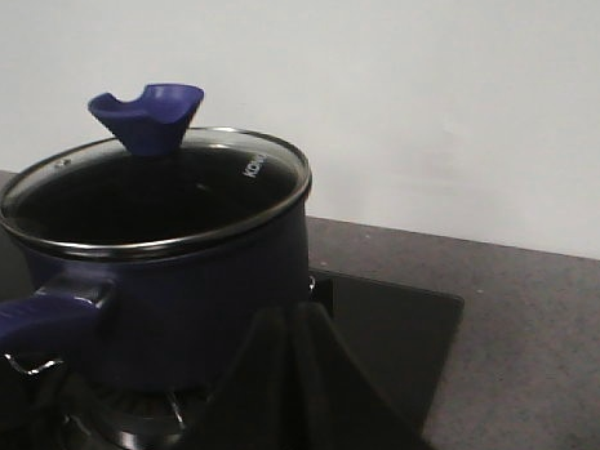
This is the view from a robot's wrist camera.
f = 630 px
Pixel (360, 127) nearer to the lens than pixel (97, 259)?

no

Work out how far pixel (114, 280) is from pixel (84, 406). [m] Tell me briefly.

approx 0.131 metres

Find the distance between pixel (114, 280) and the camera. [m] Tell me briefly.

Approximately 0.288 metres.

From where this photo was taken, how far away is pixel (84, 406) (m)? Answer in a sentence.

It's 0.381 metres away.

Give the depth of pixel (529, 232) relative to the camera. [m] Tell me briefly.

0.548 metres.

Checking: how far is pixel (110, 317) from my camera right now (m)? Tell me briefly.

0.292 metres or so.

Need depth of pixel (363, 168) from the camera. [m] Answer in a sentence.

It's roughly 0.586 metres from the lens.

